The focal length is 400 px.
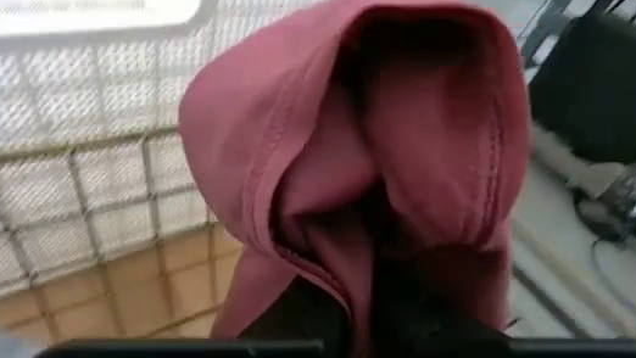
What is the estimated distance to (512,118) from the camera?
0.066 metres

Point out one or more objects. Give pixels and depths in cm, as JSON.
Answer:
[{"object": "maroon cloth", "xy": [363, 175], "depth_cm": 7.3}]

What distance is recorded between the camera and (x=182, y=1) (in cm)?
15.2

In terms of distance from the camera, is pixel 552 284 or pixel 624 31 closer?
pixel 552 284

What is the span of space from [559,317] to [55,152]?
1.674 metres

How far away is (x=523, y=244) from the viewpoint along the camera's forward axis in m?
1.650

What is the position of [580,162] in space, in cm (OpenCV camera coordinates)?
(126.4, -7.8, 194.3)

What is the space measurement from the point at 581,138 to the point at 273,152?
2.299 m

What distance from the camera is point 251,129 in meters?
0.072

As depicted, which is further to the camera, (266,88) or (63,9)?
(63,9)

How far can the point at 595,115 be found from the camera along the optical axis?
1.897 metres

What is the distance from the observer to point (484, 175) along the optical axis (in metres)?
0.065

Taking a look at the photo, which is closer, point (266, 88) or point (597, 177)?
point (266, 88)

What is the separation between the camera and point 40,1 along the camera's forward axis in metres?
0.125

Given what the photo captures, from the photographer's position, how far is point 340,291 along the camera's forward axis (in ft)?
0.240

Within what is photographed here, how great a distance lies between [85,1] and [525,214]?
1.951 metres

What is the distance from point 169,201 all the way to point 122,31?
89 millimetres

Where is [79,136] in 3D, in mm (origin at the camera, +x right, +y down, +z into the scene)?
(-101, -18, 163)
